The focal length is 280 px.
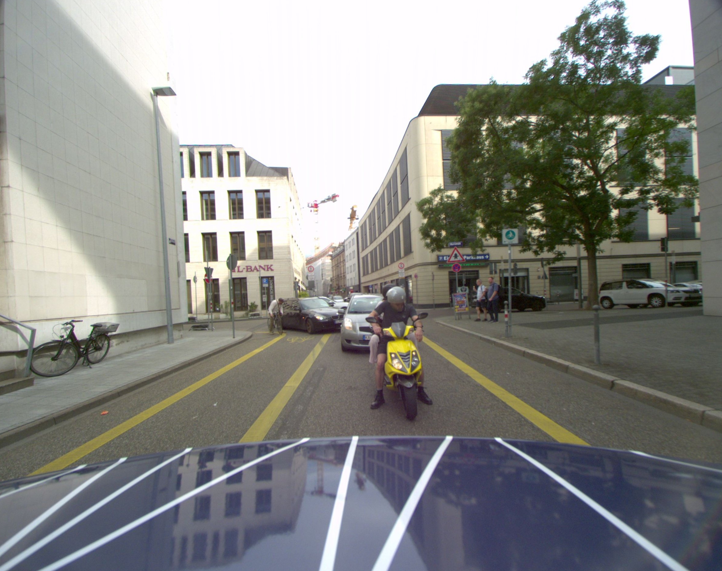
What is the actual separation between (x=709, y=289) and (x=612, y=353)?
20.8 feet

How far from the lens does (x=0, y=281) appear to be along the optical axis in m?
4.97

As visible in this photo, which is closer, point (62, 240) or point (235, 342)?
point (62, 240)

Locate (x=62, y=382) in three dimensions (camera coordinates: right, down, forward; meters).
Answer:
(-6.11, 1.99, 5.49)

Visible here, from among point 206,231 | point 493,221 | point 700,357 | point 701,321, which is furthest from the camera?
point 206,231

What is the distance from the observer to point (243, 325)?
17.7 meters

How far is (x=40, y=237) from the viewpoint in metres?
5.60

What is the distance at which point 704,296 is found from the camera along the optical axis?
900 cm

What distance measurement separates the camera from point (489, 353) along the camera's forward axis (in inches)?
294

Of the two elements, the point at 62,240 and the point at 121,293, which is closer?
the point at 62,240

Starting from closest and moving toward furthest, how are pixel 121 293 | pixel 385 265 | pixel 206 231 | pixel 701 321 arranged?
pixel 121 293, pixel 701 321, pixel 206 231, pixel 385 265

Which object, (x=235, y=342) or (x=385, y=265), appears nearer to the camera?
(x=235, y=342)

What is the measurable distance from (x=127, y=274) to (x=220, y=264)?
1736 cm

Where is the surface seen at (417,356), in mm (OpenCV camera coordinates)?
(695, 874, 3407)

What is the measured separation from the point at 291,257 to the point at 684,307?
83.4 feet

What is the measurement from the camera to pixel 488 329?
1037 cm

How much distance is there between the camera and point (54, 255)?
5841mm

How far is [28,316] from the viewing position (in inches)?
207

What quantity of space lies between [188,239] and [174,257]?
16142mm

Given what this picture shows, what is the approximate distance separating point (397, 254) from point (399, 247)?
4.57 ft

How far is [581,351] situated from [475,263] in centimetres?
2103

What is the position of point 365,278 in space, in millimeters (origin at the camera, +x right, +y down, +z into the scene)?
(884, -1495, 59841)

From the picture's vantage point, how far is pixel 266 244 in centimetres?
2491
